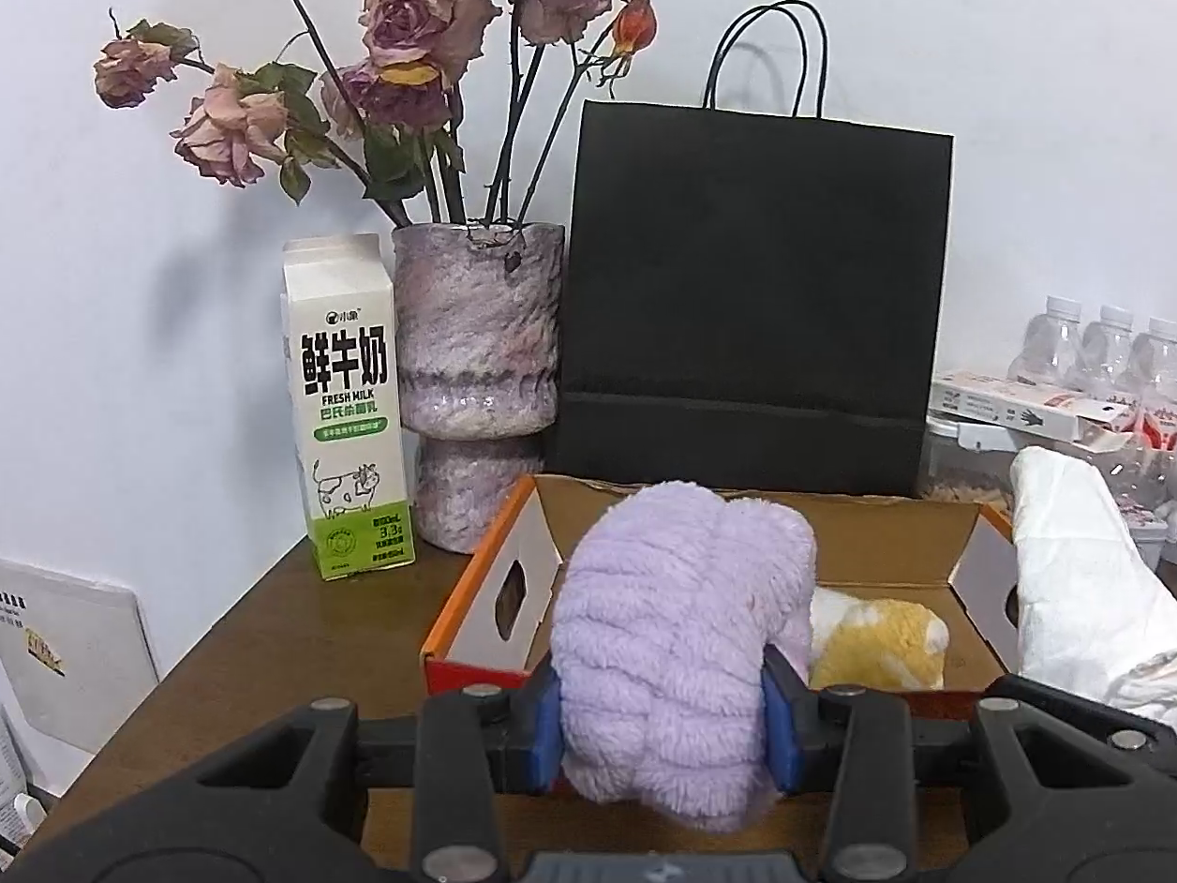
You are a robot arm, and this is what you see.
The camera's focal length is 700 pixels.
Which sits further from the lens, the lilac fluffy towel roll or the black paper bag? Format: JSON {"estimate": "black paper bag"}
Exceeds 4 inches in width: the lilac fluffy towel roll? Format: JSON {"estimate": false}
